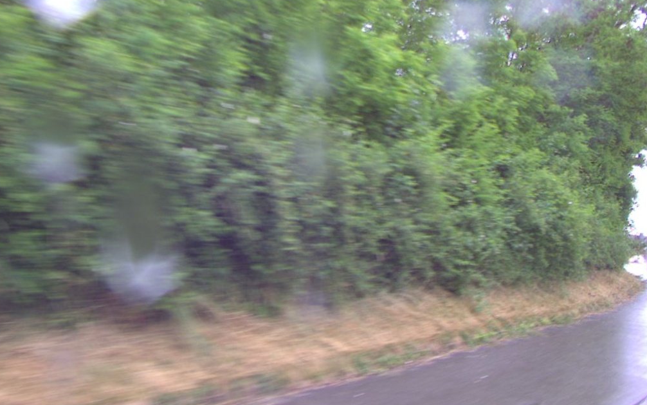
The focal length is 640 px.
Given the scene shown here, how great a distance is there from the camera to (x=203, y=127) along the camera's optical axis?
696cm

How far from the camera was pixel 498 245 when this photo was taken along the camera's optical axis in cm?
1141

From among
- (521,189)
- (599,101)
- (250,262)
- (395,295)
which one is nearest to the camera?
(250,262)

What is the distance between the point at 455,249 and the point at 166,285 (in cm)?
612

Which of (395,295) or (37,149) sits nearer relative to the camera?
(37,149)

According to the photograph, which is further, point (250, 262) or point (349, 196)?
point (349, 196)

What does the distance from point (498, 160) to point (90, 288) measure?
9.95 m

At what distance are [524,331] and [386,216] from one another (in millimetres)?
3457

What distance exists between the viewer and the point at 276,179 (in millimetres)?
6880

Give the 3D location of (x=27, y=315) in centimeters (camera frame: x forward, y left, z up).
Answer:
(475, 234, -86)

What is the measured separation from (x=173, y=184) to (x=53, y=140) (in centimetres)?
123

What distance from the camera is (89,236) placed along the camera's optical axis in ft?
17.0

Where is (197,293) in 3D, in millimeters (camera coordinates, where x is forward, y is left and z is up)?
(6350, 1272, -884)

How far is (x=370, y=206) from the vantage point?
328 inches

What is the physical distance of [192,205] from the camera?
6.10 metres

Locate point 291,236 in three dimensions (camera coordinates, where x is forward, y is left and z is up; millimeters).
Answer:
(7075, 370, -358)

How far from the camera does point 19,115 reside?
4.75 m

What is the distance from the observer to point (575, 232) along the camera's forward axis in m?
14.2

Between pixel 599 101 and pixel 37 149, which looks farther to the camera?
pixel 599 101

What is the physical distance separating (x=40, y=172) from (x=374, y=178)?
429 cm

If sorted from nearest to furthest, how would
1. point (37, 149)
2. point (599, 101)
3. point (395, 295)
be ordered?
1. point (37, 149)
2. point (395, 295)
3. point (599, 101)

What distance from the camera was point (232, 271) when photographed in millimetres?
7032

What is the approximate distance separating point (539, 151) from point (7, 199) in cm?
1338
